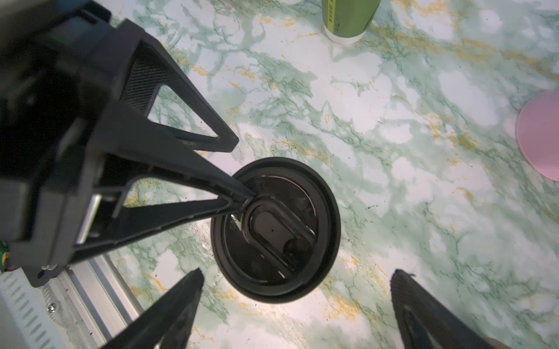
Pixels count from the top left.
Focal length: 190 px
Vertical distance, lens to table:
24.4 centimetres
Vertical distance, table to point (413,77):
0.0 centimetres
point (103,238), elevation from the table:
16.5 centimetres
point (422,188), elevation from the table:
0.0 centimetres
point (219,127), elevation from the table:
10.9 centimetres
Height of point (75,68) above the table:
19.0 centimetres
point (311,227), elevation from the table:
11.8 centimetres
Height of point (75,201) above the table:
18.5 centimetres
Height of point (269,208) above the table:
12.1 centimetres
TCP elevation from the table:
14.2 centimetres
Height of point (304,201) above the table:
11.8 centimetres
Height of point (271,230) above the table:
12.0 centimetres
